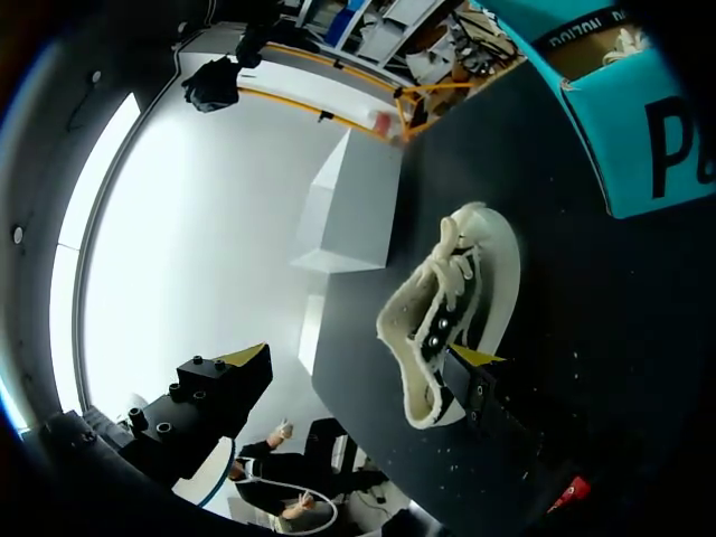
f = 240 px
Distance of the sneaker near (453,301) from camera < 340 mm?
Answer:
yep
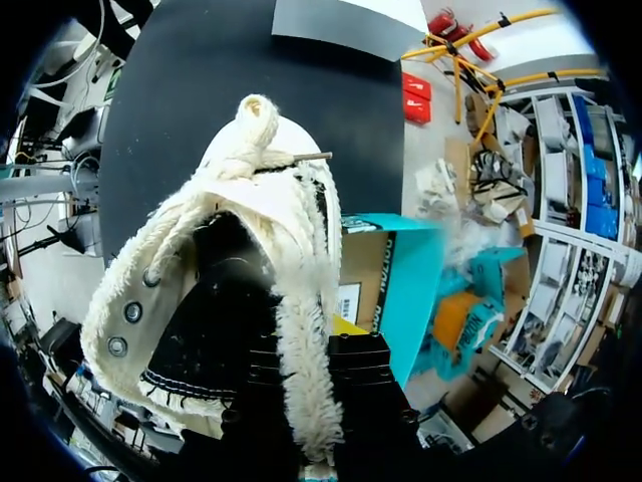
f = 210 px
Distance of the surface at (269,83) from camera < 220 mm?
Answer:
nope
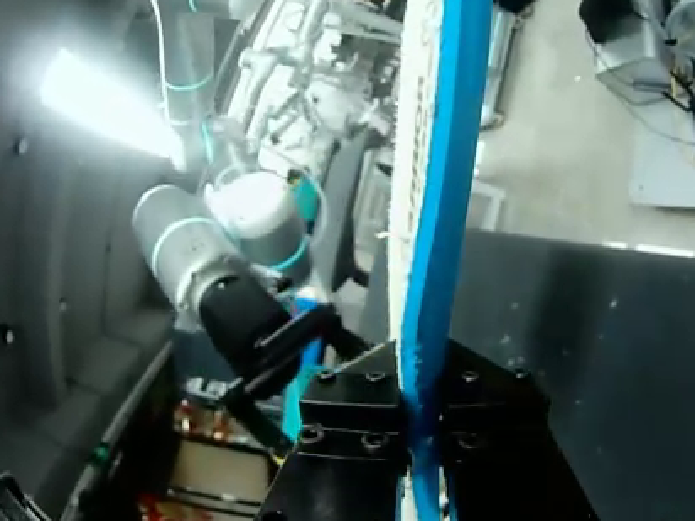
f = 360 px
Distance of the insole near (436,155) from camera < 98 mm?
Answer:
yep
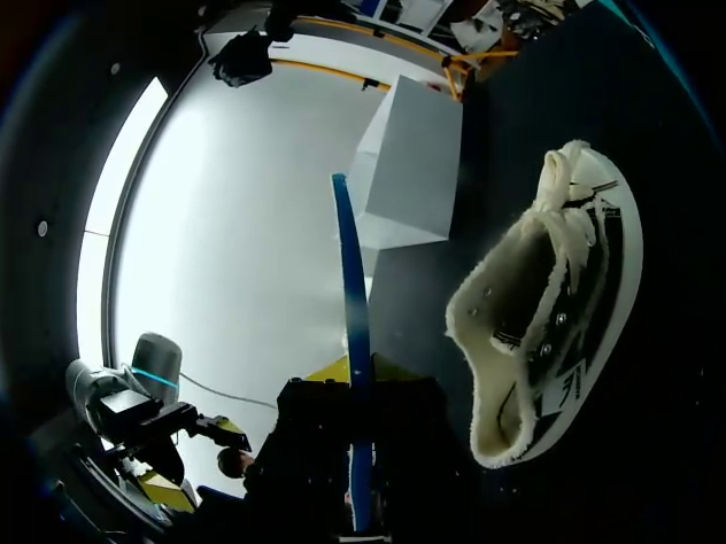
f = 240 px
Distance of the surface at (387,324) from camera < 800 mm?
Answer:
yep
